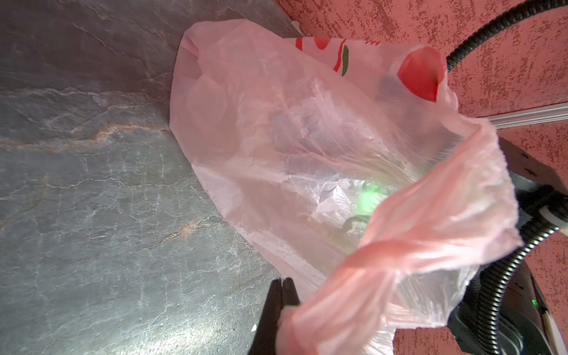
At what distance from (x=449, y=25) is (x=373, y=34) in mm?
127

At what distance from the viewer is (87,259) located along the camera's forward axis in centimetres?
16.5

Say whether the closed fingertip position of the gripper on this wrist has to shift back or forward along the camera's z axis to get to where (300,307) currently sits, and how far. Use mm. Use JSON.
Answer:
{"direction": "back", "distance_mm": 20}

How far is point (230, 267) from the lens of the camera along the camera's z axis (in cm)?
25.9

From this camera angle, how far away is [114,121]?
0.593ft

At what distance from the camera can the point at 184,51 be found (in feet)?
0.725

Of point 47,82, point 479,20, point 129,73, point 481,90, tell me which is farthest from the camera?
point 481,90

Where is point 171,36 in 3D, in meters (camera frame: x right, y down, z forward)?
(-0.121, -0.142, 0.217)

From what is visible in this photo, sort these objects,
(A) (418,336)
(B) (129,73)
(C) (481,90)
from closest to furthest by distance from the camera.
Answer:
(B) (129,73) → (C) (481,90) → (A) (418,336)

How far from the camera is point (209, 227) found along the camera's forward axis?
0.792 ft

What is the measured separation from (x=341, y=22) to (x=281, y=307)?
460 millimetres

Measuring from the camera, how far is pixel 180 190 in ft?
0.719

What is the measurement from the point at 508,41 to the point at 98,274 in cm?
69.5

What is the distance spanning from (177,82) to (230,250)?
195mm

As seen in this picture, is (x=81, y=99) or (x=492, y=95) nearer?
(x=81, y=99)

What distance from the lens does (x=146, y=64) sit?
200 mm

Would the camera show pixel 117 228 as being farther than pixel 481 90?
No

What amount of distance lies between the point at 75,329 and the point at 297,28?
49.2cm

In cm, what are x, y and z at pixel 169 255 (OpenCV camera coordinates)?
(-11.7, 7.8, 20.9)

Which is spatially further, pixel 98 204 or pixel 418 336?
pixel 418 336

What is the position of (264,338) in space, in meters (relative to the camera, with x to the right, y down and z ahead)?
(-0.006, 0.047, 0.062)

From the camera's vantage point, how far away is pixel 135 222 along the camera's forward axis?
190mm

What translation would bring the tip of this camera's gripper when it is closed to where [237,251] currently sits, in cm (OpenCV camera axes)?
(-5.9, 4.3, 17.3)

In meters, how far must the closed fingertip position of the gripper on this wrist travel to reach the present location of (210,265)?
0.176

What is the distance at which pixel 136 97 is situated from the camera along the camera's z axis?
7.60 inches

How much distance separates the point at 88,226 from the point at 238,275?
0.550 feet

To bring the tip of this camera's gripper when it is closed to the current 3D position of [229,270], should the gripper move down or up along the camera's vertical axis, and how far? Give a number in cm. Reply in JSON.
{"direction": "down", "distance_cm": 6.3}
